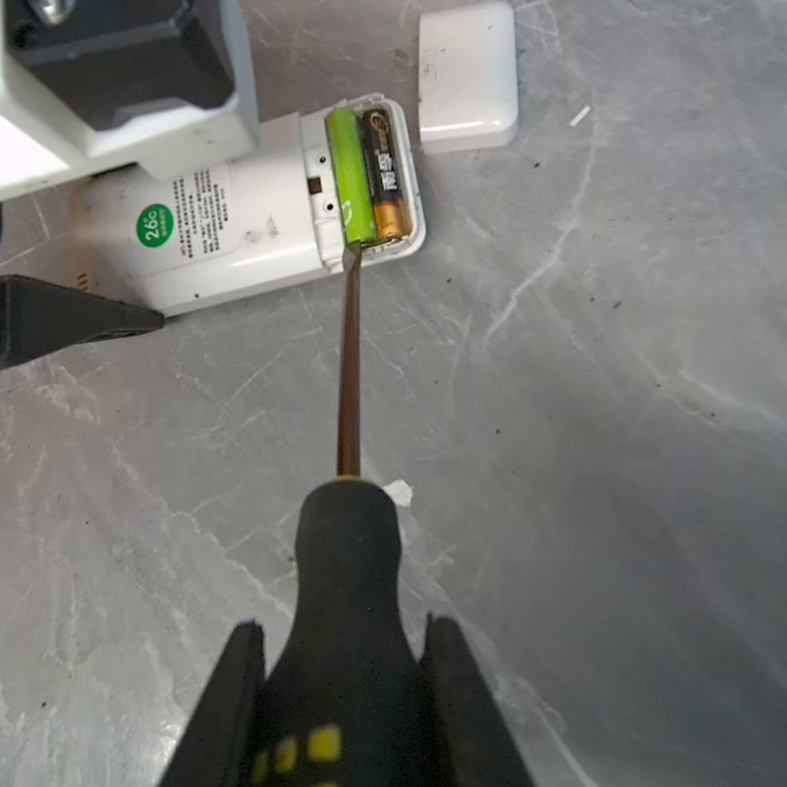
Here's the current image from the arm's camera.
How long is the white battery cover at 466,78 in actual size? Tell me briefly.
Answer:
Roughly 2.1 in.
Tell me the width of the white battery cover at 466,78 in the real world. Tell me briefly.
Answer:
About 1.4 in, judging by the image.
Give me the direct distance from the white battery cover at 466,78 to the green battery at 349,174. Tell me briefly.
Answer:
Straight line: 2.2 in.
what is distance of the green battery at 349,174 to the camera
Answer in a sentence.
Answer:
It's about 7.8 in away.
